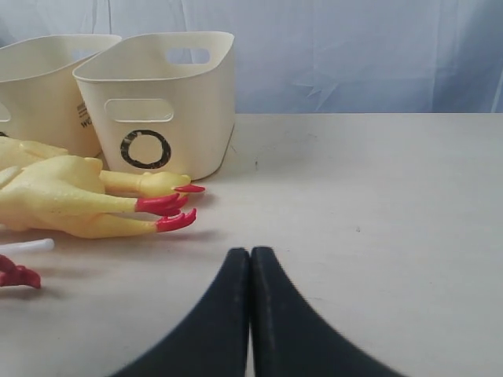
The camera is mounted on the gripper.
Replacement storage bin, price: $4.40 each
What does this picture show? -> It shows yellow rubber chicken toys with red feet lying on a pale tabletop in front of two cream-colored bins.
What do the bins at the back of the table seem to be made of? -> They seem to be made of plastic.
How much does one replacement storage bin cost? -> $4.40
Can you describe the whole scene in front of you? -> Two cream bins stand at the back left of a light gray table, with yellow and red rubber chicken toys lying in front of them. A white stick-like item and a dark red piece are at the left edge, while the right side of the table is empty. A dark gripper reaches in from the bottom, and a pale, shiny sheet hangs behind the table.
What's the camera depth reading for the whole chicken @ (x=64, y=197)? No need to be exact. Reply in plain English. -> Estimated at 38 centimeters.
